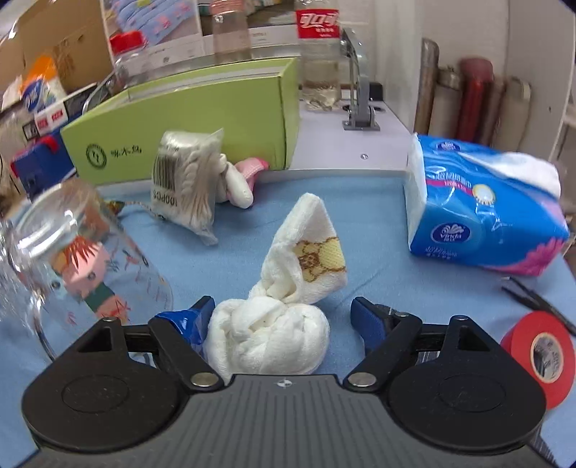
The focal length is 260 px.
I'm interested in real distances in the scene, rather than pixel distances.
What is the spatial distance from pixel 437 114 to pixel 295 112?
36.7 centimetres

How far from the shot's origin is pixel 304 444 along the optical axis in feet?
0.123

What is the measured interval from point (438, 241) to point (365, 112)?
0.213 metres

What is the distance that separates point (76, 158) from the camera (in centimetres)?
25.7

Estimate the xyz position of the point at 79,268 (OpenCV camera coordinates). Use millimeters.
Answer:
(-94, 15, 96)

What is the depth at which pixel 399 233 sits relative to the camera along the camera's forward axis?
0.202m

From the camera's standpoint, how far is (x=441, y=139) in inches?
7.65

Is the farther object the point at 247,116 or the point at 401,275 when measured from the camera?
the point at 247,116

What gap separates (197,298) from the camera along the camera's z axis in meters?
0.176

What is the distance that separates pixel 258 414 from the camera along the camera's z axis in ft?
0.150

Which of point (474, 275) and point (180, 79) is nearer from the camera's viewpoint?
point (474, 275)

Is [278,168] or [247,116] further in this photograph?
[278,168]

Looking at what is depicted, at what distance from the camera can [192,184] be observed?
0.187 meters

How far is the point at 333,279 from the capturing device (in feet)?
0.426

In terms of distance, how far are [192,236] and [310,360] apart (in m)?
0.155

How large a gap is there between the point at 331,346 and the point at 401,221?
4.86 inches

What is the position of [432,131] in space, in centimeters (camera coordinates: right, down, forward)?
(31.6, -22.5, 48.4)

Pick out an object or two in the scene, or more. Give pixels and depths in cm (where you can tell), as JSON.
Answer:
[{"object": "blue tissue pack", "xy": [479, 209], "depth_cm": 13.8}, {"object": "knotted white towel", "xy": [284, 306], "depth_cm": 11.6}, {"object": "red tape roll", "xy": [540, 353]}, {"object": "green box", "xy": [187, 126]}]
